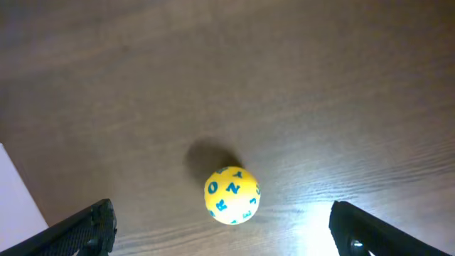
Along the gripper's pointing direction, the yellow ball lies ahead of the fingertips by 12 cm.
